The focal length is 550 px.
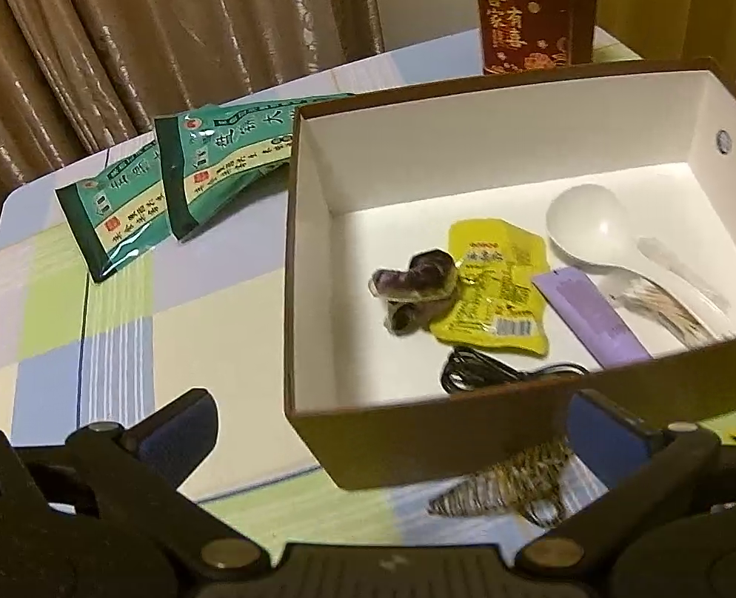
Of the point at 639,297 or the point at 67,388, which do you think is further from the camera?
the point at 67,388

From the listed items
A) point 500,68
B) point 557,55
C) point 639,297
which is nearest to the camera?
point 639,297

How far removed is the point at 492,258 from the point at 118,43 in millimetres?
1236

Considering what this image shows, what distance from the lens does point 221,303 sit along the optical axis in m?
0.438

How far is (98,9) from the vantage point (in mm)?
1093

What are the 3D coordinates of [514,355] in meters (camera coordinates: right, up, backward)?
(0.098, -0.039, -0.361)

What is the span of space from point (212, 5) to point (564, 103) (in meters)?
1.181

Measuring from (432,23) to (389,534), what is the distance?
3.381 feet

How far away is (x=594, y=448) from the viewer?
11.6 cm

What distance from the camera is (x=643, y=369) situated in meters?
0.225

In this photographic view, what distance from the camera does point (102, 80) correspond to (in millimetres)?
1198

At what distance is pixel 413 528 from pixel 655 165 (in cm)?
37.0

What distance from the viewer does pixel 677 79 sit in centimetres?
36.4

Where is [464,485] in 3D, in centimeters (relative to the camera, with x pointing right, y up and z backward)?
(5.5, -10.8, -30.3)

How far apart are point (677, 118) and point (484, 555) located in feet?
1.495

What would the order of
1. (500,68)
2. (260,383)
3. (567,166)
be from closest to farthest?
(260,383) < (567,166) < (500,68)

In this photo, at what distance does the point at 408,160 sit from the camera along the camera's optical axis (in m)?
0.427

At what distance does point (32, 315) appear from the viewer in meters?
0.461

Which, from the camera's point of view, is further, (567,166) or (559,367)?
(567,166)

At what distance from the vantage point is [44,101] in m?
1.211

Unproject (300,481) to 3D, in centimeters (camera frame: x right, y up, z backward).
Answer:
(-4.4, -11.8, -34.1)

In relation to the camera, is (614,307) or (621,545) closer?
(621,545)

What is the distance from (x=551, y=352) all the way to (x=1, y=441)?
0.336 metres
